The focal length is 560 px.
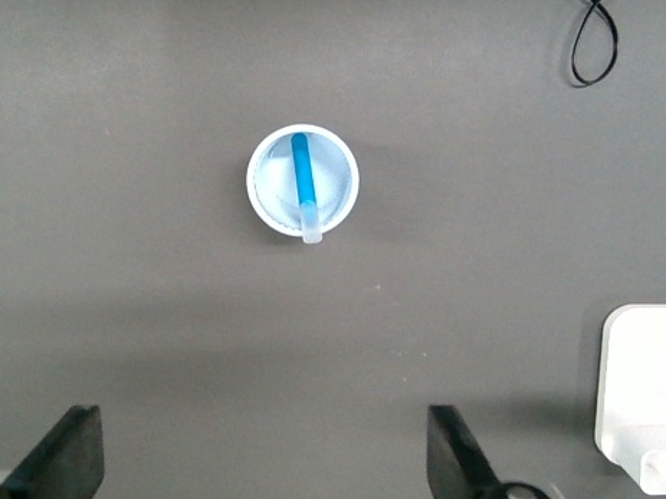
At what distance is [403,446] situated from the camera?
60.7cm

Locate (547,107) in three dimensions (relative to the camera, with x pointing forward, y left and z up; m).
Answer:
(0.540, -0.203, 0.136)

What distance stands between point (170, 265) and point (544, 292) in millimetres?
379

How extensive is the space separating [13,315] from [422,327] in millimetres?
429

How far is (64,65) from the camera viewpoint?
1.698ft

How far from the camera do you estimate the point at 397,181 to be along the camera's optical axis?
1.802ft

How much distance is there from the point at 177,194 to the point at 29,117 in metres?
0.17

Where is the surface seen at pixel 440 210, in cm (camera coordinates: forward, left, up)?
(55.6, -10.5, 3.9)

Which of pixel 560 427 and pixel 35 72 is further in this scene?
pixel 560 427

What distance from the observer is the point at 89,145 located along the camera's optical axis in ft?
1.75

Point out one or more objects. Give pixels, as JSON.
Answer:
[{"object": "cup", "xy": [265, 179]}]

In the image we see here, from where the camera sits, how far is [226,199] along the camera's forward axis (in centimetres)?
54.8

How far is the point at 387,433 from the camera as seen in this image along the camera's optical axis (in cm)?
60.4

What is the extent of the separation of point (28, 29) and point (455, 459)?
0.57m

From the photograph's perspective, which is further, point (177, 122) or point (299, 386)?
point (299, 386)

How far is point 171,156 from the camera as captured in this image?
53.8 cm

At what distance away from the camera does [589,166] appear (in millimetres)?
552
